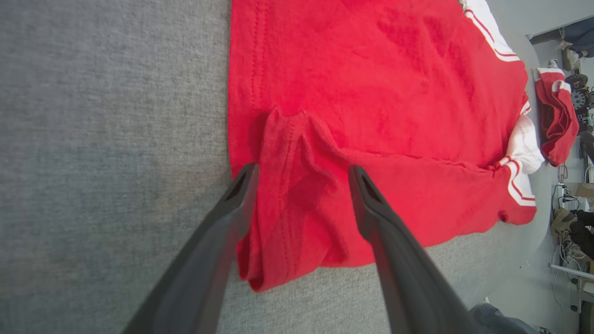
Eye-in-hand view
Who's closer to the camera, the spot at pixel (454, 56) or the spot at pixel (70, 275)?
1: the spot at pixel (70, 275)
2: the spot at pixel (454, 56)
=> 1
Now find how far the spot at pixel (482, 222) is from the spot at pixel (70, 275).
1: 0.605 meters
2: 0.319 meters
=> 2
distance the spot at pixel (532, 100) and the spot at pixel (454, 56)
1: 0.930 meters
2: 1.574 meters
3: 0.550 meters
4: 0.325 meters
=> 4
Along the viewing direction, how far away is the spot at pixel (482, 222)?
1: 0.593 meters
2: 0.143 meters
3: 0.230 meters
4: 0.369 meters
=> 3
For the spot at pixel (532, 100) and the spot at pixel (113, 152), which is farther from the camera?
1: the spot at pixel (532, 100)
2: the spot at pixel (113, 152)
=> 1
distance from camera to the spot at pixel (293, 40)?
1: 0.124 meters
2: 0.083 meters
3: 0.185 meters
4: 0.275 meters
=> 1
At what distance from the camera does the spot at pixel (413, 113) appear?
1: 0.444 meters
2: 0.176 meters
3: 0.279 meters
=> 2
